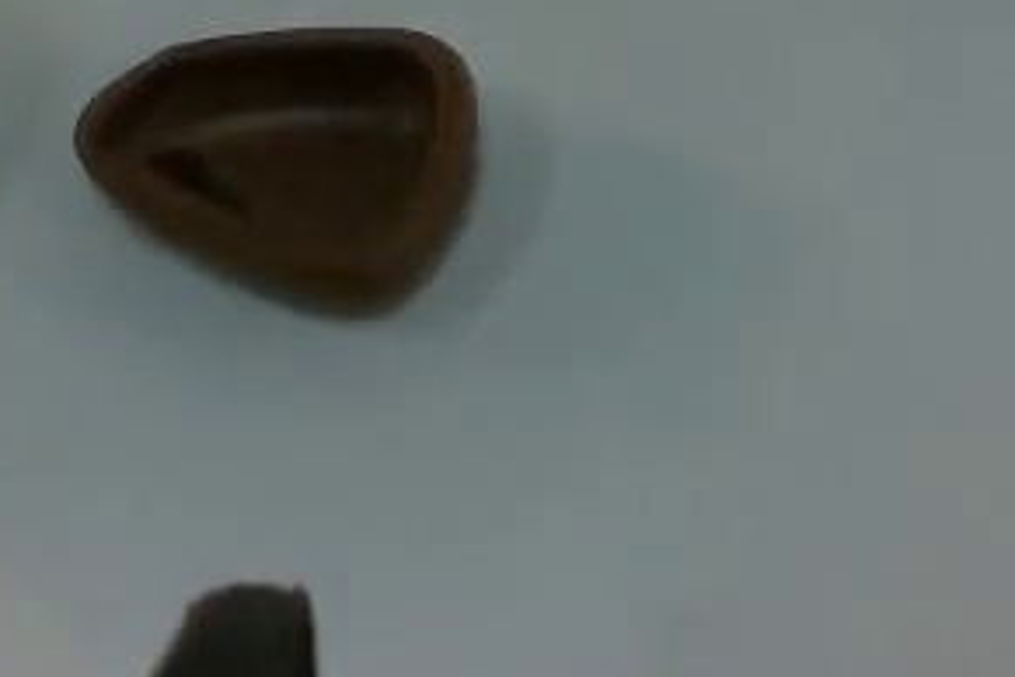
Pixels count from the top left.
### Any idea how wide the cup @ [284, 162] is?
3.6 in.

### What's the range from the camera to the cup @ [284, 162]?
19.6 in.

